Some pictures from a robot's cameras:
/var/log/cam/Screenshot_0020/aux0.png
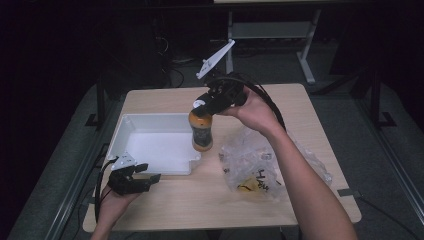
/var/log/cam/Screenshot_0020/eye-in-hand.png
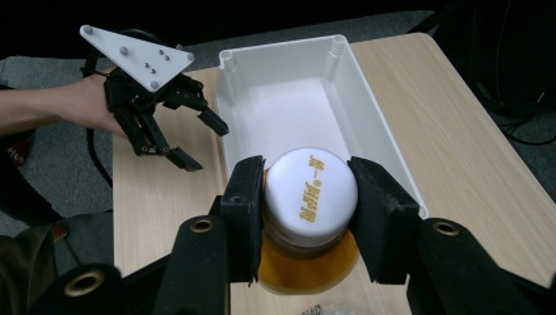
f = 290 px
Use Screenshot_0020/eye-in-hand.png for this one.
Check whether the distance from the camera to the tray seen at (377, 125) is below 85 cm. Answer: yes
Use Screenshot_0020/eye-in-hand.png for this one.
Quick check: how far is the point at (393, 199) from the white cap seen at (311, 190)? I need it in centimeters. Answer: 2.4 cm
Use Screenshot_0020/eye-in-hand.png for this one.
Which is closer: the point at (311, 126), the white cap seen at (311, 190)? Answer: the white cap seen at (311, 190)
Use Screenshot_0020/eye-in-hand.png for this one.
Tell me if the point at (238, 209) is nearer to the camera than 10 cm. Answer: yes
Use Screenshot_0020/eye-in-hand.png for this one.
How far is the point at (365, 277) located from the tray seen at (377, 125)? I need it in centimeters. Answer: 19.7 cm
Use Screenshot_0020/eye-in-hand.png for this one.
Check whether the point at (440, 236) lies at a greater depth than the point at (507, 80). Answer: no
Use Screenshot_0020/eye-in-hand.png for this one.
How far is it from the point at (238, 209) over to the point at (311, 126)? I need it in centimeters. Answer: 39.6 cm
